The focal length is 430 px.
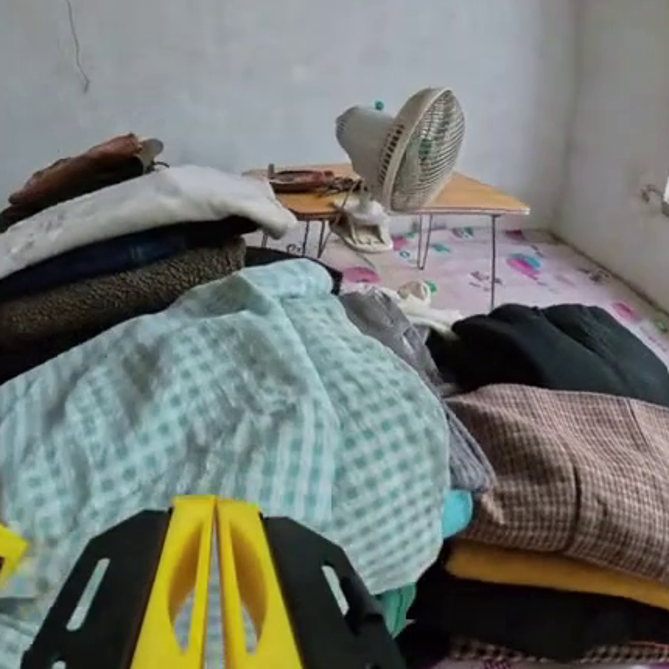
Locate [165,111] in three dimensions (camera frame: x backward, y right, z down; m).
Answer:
(-1.286, -0.468, -0.742)

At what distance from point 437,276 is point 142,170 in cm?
112.6

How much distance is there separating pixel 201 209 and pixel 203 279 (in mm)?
80

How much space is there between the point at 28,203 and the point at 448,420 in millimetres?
919

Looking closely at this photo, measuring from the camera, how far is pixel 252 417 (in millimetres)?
238

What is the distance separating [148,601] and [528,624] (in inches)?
19.73

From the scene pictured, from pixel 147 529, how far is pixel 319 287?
301 mm

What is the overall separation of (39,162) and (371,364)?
137.0 centimetres

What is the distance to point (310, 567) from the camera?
0.271 ft

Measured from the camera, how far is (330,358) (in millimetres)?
289

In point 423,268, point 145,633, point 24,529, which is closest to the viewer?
point 145,633

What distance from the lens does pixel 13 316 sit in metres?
0.421

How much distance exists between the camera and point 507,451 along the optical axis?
0.467m

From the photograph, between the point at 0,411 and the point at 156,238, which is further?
the point at 156,238

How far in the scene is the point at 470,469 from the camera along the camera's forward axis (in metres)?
0.316

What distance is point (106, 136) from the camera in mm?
1229

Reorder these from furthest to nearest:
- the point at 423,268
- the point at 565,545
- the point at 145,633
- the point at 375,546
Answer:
the point at 423,268, the point at 565,545, the point at 375,546, the point at 145,633

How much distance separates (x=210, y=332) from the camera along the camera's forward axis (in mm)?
288

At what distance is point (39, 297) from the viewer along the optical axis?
42.7 centimetres

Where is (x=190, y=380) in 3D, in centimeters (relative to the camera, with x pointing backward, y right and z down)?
(-25.6, -8.7, 2.5)

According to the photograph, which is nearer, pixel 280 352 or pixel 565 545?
pixel 280 352

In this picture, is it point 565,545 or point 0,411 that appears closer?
point 0,411

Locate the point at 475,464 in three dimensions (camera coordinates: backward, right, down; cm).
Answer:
(-32.5, 11.2, 9.2)
